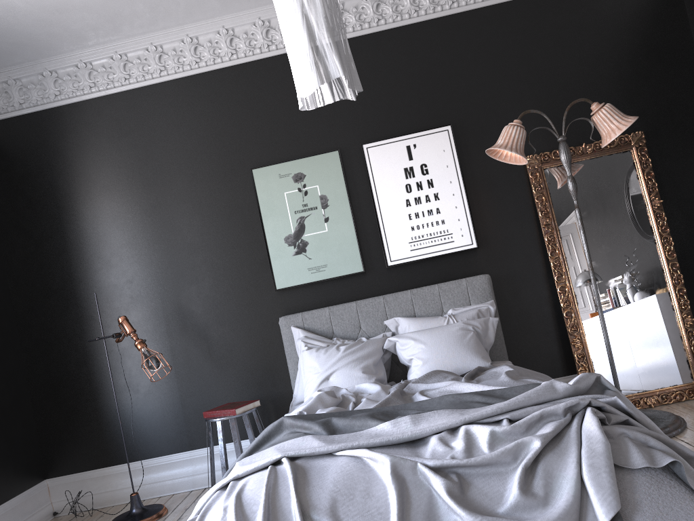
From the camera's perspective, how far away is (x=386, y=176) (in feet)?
16.7

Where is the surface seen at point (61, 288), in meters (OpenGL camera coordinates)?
(-2.51, -0.14, -5.29)

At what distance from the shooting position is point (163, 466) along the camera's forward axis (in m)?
5.17

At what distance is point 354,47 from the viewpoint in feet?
17.0

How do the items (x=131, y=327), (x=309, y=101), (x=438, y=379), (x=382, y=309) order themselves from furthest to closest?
(x=382, y=309)
(x=131, y=327)
(x=438, y=379)
(x=309, y=101)

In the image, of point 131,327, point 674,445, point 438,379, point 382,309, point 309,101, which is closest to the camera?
point 309,101

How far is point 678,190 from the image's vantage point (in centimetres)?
499

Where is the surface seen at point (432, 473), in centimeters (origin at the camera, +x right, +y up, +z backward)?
(34, -79, -238)

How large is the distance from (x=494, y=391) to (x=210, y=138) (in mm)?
3409

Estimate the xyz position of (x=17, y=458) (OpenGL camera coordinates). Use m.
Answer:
(-2.71, -1.53, -4.95)

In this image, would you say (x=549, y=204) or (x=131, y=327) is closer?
(x=131, y=327)

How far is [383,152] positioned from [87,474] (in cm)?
377

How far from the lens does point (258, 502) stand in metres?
2.51

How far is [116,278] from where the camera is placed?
17.3 ft

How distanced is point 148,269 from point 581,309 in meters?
3.67

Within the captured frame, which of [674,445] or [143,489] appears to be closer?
[674,445]

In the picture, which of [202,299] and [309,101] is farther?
[202,299]

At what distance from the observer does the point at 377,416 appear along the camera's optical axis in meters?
2.97

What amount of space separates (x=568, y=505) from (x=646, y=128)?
3870mm

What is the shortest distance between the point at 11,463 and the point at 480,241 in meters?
4.25

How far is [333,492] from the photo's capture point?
245 cm

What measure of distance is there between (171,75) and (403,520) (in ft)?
14.2

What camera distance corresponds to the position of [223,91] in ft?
17.2
